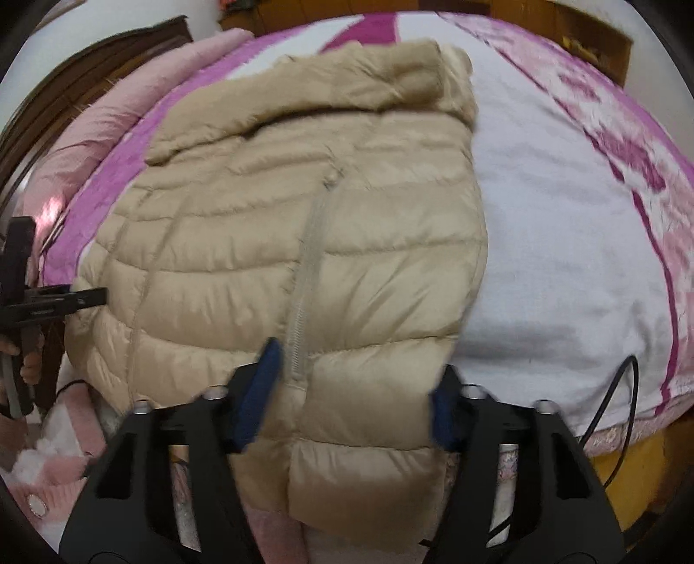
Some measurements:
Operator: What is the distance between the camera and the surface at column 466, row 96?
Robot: Approximately 18.5 cm.
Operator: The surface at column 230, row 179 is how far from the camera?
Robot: Close to 19.5 cm.
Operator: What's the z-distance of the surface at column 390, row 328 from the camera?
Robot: About 10.9 cm.
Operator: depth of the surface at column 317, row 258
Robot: I'd say 13.2 cm.
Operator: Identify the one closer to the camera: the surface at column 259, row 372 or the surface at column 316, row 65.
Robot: The surface at column 259, row 372 is closer.
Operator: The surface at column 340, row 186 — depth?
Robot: The camera is 15.7 cm from the surface at column 340, row 186.
